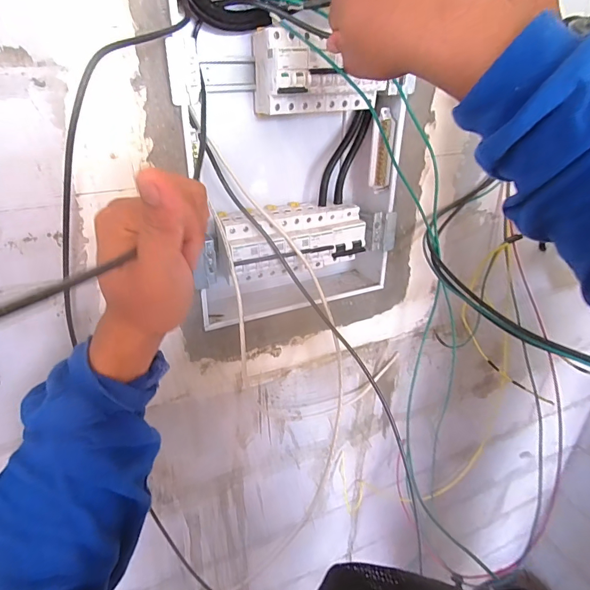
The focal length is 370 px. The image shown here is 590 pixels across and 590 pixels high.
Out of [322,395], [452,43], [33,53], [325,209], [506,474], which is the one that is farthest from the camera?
[506,474]

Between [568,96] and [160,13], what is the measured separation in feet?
1.07

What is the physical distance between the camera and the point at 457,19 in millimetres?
230

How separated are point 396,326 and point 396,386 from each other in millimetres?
133

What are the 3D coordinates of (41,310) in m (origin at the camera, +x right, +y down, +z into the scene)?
(-0.280, 0.018, 0.379)

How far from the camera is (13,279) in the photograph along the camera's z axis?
35.1cm

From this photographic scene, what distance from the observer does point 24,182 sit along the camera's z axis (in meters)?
0.32

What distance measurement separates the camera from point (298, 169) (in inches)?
20.47

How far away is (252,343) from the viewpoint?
532 mm

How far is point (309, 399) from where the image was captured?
646 millimetres

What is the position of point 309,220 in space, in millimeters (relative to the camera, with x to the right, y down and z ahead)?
(16, -101, 499)

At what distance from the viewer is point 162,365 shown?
278mm

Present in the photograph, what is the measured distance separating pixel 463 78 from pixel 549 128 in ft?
0.19

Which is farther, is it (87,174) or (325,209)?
(325,209)

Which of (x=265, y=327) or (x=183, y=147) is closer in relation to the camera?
(x=183, y=147)

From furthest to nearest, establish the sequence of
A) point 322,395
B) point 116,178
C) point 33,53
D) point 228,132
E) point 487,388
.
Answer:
point 487,388, point 322,395, point 228,132, point 116,178, point 33,53

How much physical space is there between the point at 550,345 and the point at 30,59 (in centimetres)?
54.4

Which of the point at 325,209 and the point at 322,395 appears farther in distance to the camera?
the point at 322,395

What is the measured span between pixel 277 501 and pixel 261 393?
10.88 inches

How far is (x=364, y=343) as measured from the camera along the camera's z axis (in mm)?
638

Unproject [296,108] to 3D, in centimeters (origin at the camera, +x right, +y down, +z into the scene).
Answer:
(-0.1, -21.9, 42.4)

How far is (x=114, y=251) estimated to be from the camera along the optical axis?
207mm

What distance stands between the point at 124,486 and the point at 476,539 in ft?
4.44
